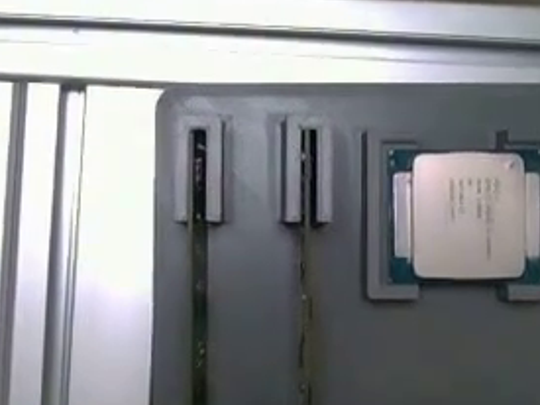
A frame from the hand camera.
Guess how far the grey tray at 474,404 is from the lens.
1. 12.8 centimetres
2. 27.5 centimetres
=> 2. 27.5 centimetres
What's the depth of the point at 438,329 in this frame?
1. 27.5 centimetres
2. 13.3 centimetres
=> 1. 27.5 centimetres
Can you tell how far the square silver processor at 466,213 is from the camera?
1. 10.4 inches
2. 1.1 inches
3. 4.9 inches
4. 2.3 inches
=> 1. 10.4 inches
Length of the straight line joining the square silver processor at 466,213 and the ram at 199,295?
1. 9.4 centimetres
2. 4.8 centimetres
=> 1. 9.4 centimetres
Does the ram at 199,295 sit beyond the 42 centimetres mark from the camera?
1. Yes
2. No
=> 2. No
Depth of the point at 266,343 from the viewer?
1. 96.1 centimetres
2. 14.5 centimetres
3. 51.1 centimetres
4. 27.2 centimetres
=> 4. 27.2 centimetres
